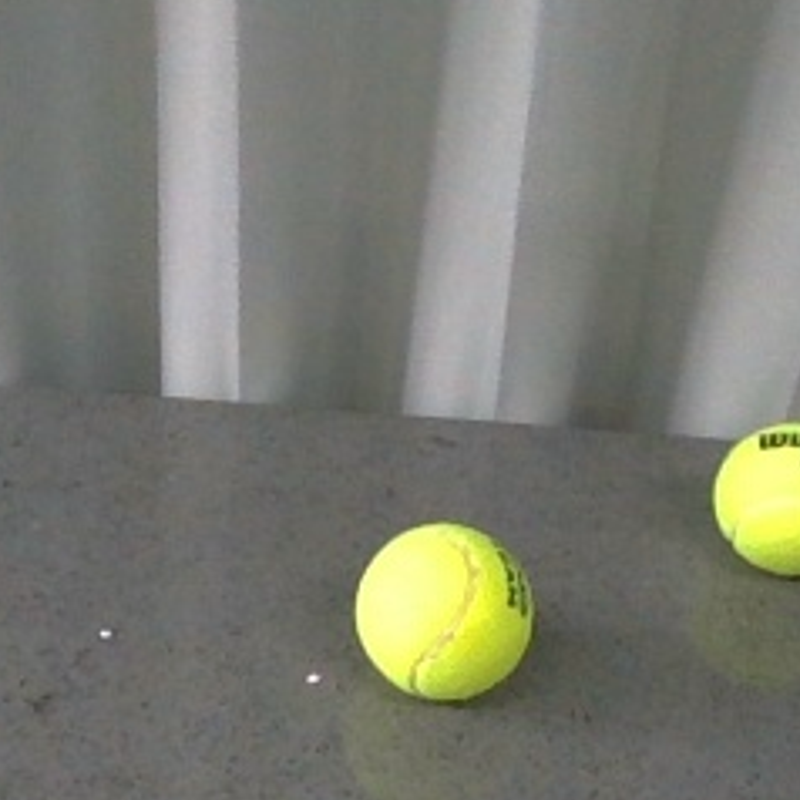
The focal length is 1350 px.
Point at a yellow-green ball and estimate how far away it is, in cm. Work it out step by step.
Location: (794, 485)
Edges: (794, 425), (794, 576)
Size in the image = 576 - 425 = 151 px
Physical size ≈ 6.7 cm
Distance from the camera = focal length · physical size / size in the image = 1350 · 6.7 / 151 = 59.9 cm
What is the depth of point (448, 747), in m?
0.500
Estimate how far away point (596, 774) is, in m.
0.492
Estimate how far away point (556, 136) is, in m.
0.628
